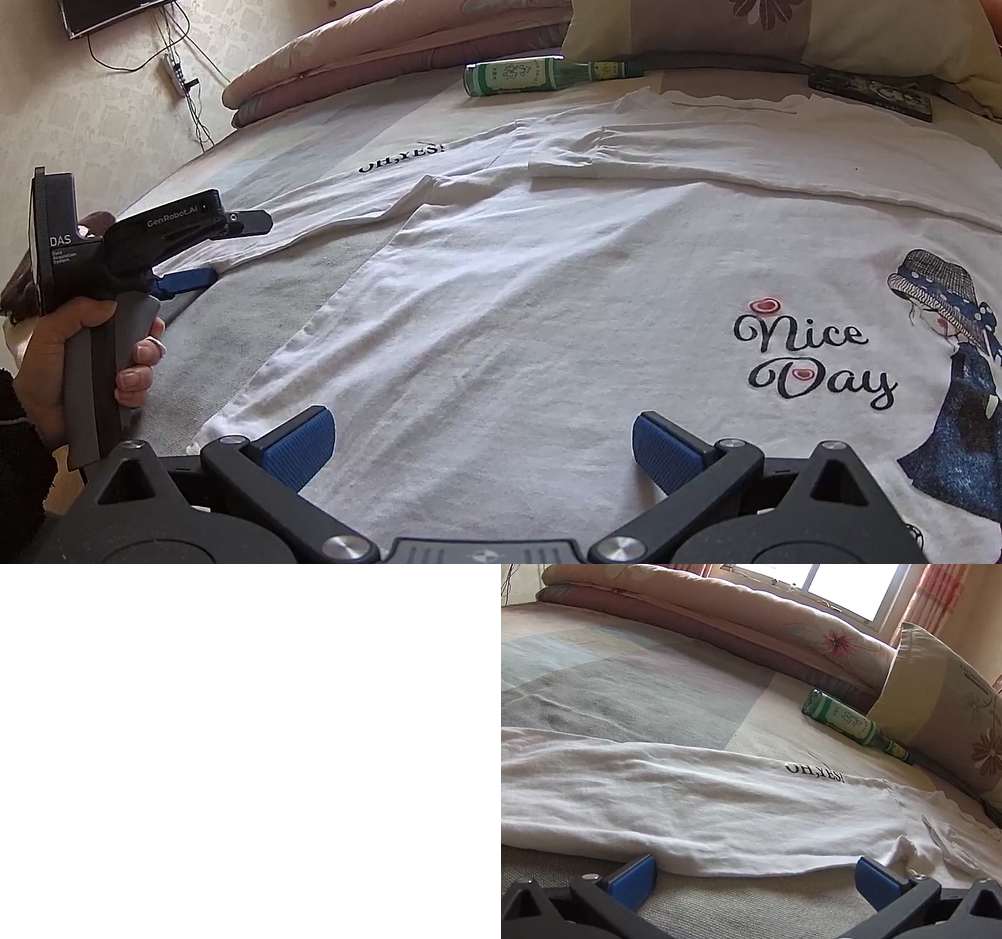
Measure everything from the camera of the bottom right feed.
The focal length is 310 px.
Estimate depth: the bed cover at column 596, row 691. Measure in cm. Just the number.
28.8
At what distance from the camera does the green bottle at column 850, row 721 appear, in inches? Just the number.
19.5
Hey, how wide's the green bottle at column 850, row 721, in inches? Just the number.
1.9
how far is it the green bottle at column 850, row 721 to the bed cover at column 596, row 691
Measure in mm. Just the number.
394
